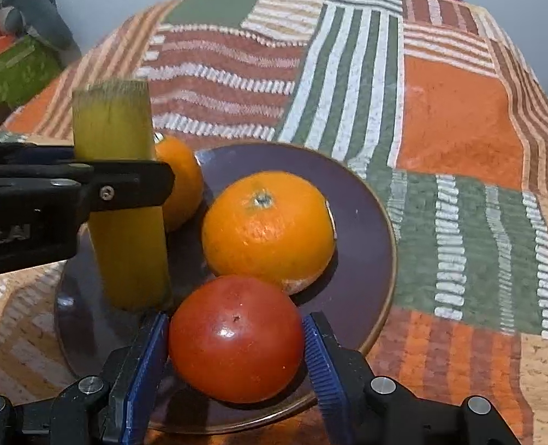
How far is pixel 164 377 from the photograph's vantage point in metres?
0.137

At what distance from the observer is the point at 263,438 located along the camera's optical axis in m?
0.110

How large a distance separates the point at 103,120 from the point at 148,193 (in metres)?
0.034

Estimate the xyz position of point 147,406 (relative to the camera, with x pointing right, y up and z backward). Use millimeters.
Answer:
(-32, -48, -74)

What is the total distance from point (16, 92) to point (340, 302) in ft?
4.903

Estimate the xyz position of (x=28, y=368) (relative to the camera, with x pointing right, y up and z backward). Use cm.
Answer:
(-13.5, -8.1, -13.7)

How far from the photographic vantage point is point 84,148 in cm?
11.3

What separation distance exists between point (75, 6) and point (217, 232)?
1.522 metres

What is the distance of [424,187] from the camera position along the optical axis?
20.7cm

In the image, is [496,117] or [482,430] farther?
[496,117]

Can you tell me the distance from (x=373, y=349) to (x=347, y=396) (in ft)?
0.230

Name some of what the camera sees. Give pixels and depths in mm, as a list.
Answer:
- tomato (236, 339): 100 mm

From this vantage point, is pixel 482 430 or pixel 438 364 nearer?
pixel 482 430

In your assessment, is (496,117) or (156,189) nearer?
(156,189)

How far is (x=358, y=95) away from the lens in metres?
0.292

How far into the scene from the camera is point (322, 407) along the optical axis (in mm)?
83

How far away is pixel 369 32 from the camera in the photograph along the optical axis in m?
0.346

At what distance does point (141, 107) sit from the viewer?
11.7cm
